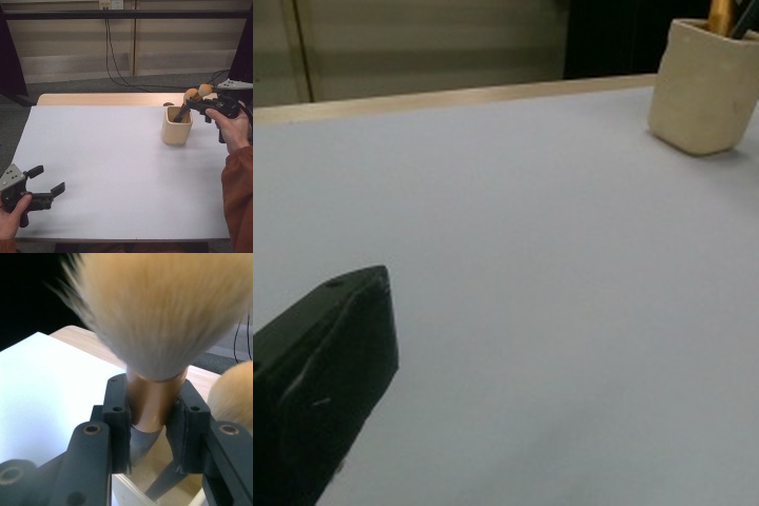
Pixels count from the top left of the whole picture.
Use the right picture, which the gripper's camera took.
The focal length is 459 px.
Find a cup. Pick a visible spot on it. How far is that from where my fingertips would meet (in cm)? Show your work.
Where the fingertips would meet: pixel (600, 283), depth ≈ 11.4 cm
Cup: pixel (713, 85), depth ≈ 40.5 cm
Ahead = object depth − fingertip depth = 40.5 − 11.4 = 29.1 cm
Right of the fingertips ≈ 12.5 cm
Down from the fingertips ≈ -15.7 cm
Total distance = √(ahead² + right² + down²) = √(29.1² + 12.5² + (-15.7)²) = 35.3 cm
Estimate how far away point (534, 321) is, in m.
0.240
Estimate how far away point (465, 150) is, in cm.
38.8
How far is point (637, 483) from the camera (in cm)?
17.8
